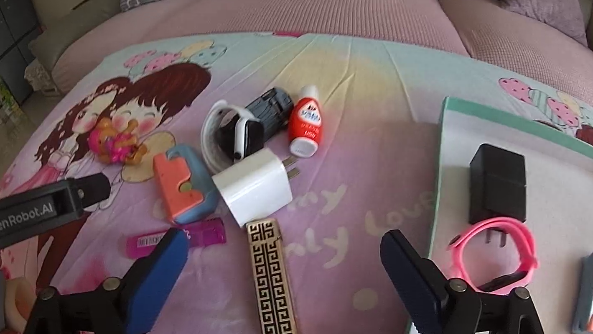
For a two-finger grasp, how wide is the white charger? (Unit: m) No need to be exact. Answer: roughly 0.04 m
